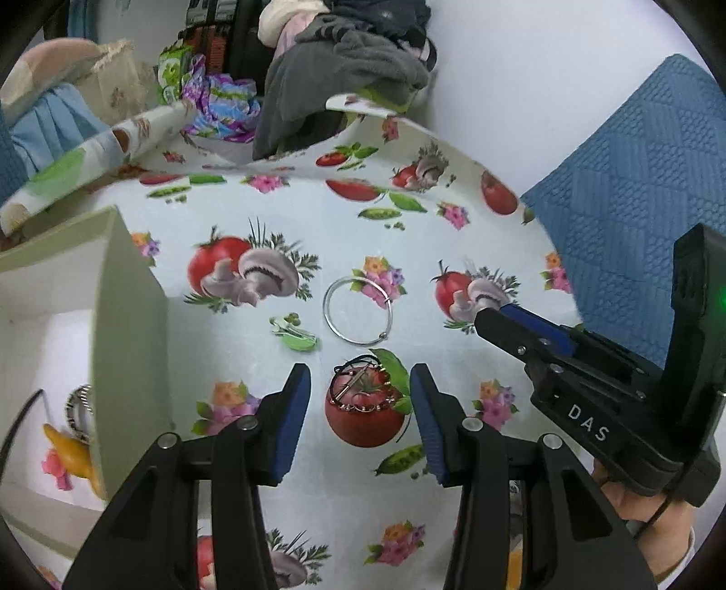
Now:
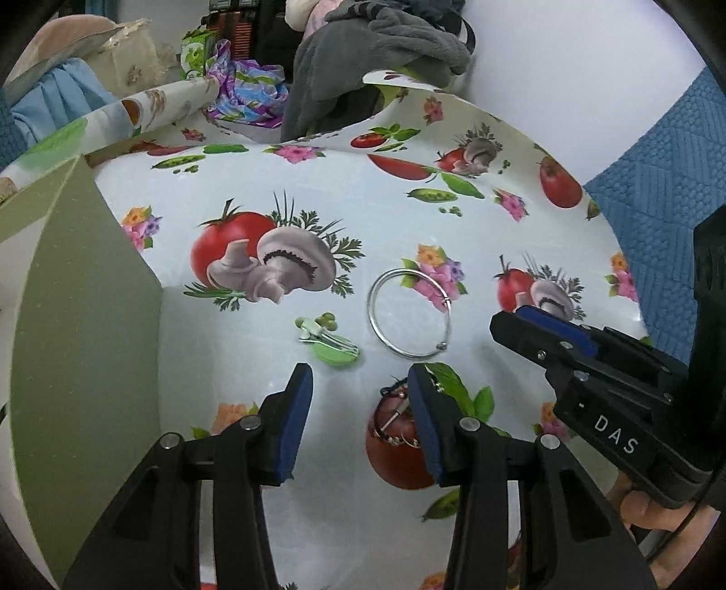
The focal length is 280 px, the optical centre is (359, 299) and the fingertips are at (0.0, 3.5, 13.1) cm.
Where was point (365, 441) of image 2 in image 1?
[324, 409]
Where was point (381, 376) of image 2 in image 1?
[334, 358]
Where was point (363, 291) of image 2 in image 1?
[319, 295]
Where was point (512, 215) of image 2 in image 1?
[454, 225]
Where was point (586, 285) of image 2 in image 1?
[522, 281]
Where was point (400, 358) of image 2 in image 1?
[349, 345]
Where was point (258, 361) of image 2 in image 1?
[243, 349]
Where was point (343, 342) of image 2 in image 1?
[304, 333]
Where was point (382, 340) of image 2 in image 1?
[334, 332]
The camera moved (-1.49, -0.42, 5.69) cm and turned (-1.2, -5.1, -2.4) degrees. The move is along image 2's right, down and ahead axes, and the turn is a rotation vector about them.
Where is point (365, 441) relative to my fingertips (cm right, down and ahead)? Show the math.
Same point in image 1: (324, 409)
Lens distortion: too large to triangulate
Depth ~ 14.4 cm
Right of the camera ~ 0.3 cm
Down from the camera ~ 8.0 cm
From the fingertips = (right, down, depth) - fingertips = (0.3, 8.0, 14.4) - (0.0, 3.5, 13.1) = (0.3, 4.5, 1.3) cm
Between the fingers? no
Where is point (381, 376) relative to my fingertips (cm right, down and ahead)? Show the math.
Same point in image 1: (334, 358)
Lens distortion: small
Corrected for the turn = (334, 358) rotated by (1.2, 5.1, 2.4) degrees = (357, 351)
Disparity in y = 351 - 376 = -25 px
Pixels from centre = 351 - 299 = 52 px
Depth = (focal length * move down - pixels from centre * move ahead) / disparity = (280 * (-0.42) - 52 * 5.69) / (-25) = (-117.6 - 295.88) / (-25) = -413.48 / (-25) = 16.5 cm
Right of the camera = (x - centre x) * depth / focal length = (381 - 359) * 16.5 / 280 = 1.3 cm
Down from the camera = (y - centre y) * depth / focal length = (376 - 299) * 16.5 / 280 = 4.5 cm
From the fingertips = (right, down, depth) - fingertips = (1.3, 4.5, 16.5) - (0.0, 3.5, 13.1) = (1.3, 1.0, 3.4) cm
Between the fingers? no
